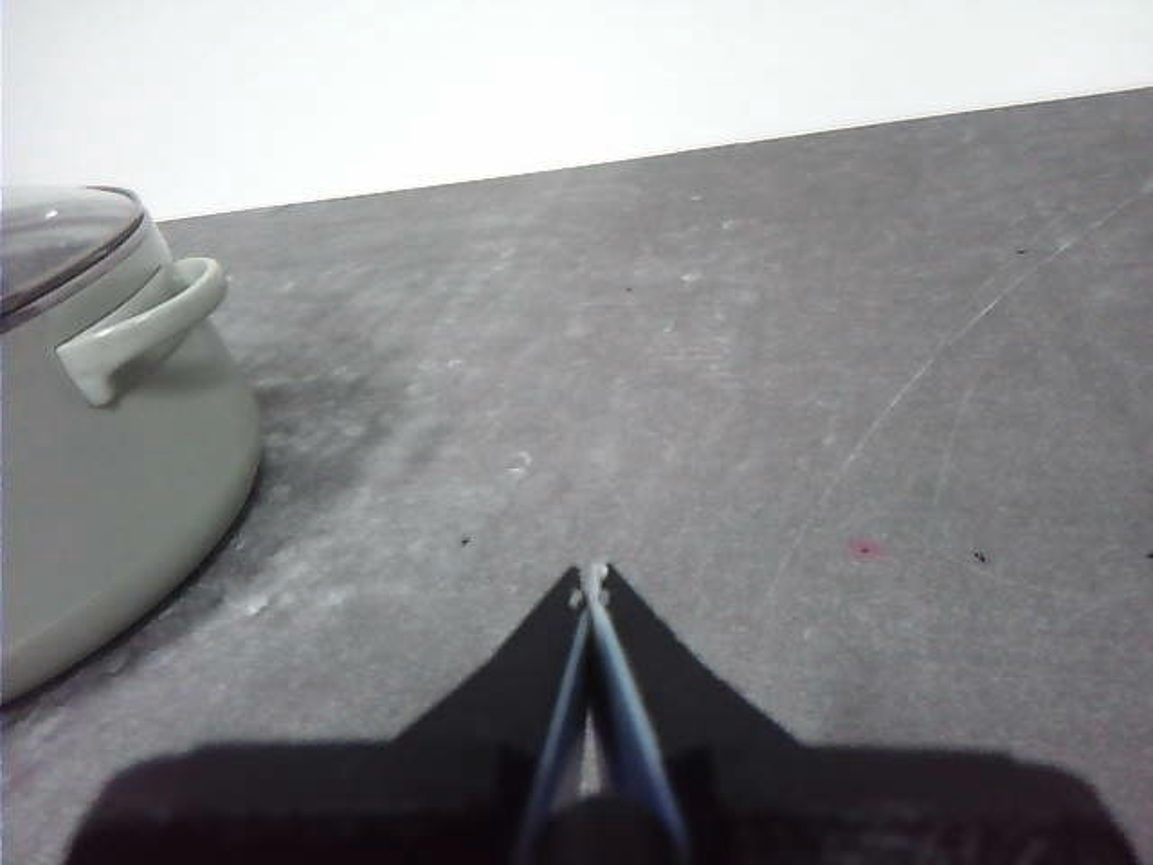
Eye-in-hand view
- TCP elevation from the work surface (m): 0.120
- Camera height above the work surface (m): 0.214
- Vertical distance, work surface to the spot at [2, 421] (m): 0.110
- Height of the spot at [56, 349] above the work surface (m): 0.121
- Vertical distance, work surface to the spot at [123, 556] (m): 0.044
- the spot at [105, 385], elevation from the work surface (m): 0.104
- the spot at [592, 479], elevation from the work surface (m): 0.000
